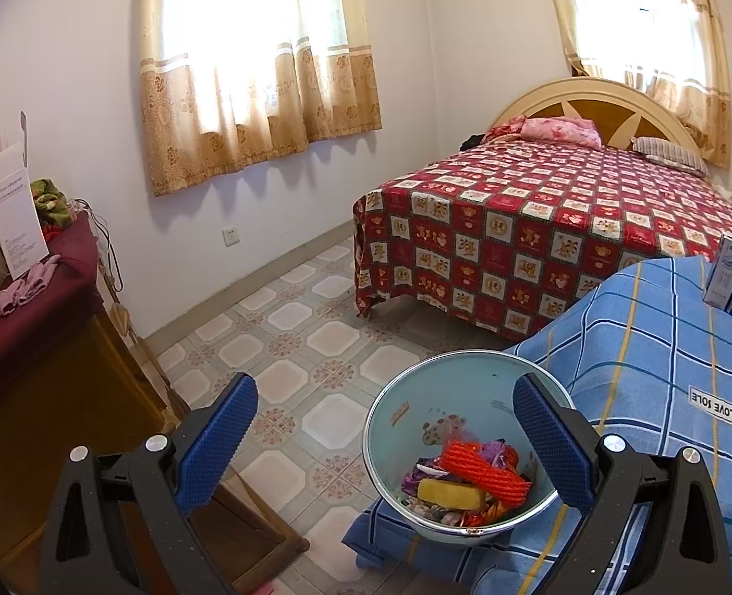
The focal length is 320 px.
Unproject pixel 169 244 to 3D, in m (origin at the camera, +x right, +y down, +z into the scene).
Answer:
(-0.936, -0.240, 1.312)

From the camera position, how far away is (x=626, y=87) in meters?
1.41

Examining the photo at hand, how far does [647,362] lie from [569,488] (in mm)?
354

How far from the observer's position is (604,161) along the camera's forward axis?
1302 mm

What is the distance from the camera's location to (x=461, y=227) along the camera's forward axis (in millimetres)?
911

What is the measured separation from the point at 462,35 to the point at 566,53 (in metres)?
0.95

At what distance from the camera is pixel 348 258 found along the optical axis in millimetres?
1936

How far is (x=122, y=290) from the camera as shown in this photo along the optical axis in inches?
46.43

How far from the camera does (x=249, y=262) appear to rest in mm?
1705

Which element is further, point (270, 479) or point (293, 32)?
point (293, 32)

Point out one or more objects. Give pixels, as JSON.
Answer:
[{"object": "blue checked cloth", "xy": [660, 362]}]

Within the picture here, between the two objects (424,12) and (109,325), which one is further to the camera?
(424,12)

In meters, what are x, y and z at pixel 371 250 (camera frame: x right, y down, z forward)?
(0.022, -0.174, 1.191)

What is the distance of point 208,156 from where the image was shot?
127.4 cm

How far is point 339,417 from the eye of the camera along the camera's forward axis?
1.02 m

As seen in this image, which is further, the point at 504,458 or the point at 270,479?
the point at 270,479

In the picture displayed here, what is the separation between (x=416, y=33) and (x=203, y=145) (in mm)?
2127

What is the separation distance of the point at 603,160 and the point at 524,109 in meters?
1.09
